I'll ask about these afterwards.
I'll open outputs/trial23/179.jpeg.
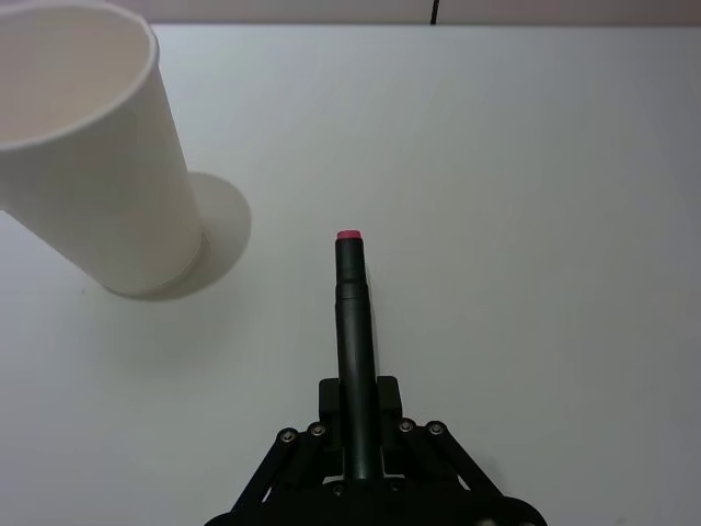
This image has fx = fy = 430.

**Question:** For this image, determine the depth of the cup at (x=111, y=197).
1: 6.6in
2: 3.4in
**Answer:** 1

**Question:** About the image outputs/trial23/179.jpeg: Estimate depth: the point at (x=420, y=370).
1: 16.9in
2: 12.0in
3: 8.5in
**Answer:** 3

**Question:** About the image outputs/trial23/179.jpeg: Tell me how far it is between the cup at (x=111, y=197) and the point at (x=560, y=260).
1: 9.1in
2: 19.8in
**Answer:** 1

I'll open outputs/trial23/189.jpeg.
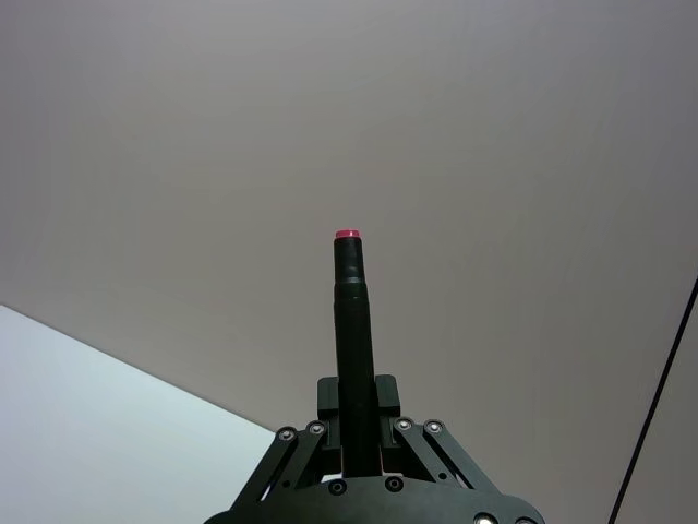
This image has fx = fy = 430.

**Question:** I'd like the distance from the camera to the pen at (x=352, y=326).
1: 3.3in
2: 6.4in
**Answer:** 2

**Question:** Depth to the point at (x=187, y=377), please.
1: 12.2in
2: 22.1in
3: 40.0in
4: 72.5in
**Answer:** 2

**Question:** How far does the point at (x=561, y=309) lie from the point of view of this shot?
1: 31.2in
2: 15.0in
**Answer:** 2

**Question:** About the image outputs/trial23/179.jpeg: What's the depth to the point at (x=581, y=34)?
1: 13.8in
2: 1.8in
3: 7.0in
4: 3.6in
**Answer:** 1

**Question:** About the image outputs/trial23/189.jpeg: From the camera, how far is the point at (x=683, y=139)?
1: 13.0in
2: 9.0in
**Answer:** 1

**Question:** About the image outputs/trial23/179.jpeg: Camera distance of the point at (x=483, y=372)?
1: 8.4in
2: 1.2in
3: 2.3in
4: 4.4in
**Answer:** 1

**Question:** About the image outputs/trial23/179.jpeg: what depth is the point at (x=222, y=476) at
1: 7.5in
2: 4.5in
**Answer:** 1

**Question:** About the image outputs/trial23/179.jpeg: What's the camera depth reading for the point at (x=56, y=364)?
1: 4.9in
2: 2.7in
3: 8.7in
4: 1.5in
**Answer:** 3

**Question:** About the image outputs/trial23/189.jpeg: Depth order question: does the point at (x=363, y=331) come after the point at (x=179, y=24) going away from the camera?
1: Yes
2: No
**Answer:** 2

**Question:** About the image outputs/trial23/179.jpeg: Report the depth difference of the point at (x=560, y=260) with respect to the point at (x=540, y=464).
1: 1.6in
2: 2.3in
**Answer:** 2

